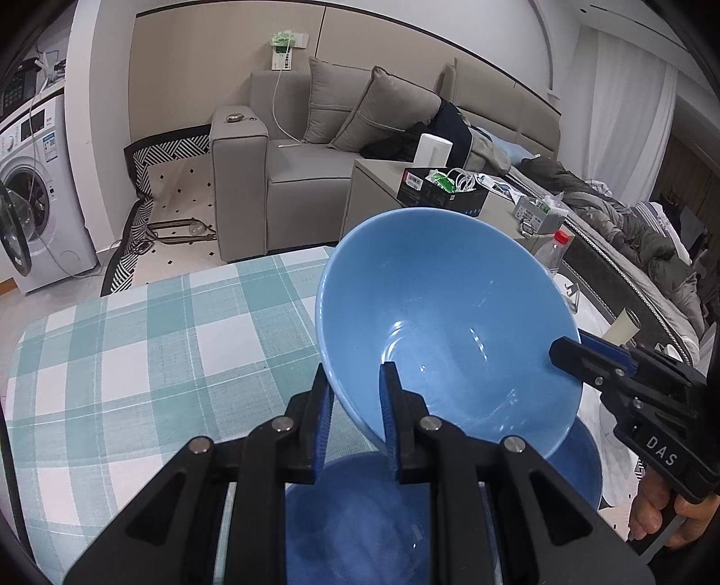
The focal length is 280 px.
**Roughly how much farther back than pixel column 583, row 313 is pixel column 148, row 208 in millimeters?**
522 mm

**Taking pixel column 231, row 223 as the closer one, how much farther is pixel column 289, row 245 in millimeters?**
188 mm

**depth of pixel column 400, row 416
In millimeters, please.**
84 mm

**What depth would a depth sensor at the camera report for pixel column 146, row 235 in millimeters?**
1044 mm

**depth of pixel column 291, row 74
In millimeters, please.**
1023 mm

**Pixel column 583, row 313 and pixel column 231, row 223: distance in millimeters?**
1245 mm

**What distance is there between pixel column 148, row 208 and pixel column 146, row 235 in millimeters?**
305 mm

